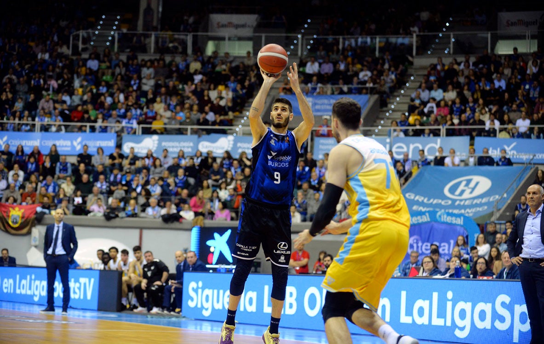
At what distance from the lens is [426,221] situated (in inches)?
714

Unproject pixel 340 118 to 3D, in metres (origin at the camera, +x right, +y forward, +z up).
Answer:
(0.54, 5.47, 0.42)

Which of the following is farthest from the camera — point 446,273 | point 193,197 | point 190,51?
point 190,51

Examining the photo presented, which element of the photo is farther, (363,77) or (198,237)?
(363,77)

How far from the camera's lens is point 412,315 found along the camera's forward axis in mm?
10984

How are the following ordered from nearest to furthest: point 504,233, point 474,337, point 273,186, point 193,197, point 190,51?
point 273,186
point 474,337
point 504,233
point 193,197
point 190,51

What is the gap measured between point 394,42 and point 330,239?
1237 cm

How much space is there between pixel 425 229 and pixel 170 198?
834 centimetres

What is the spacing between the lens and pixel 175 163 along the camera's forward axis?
76.3 ft

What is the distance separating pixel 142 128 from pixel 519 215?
18876 mm

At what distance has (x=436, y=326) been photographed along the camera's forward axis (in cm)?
1062

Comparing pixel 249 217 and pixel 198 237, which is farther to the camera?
pixel 198 237

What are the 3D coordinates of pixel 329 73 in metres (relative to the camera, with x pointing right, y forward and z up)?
(2.33, 27.83, 3.96)

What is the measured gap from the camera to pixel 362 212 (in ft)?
17.3

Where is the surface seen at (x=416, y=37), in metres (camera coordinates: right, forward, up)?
(6.00, 28.67, 5.59)

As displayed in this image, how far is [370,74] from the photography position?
27.1m

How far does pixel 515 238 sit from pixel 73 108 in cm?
2208

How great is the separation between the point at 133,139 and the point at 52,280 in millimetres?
10879

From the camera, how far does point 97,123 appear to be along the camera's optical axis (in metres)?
25.8

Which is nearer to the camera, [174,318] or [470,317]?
[470,317]

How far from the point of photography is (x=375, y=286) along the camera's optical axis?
5.25m

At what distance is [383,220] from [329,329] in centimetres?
91

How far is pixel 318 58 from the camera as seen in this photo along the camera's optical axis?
1156 inches
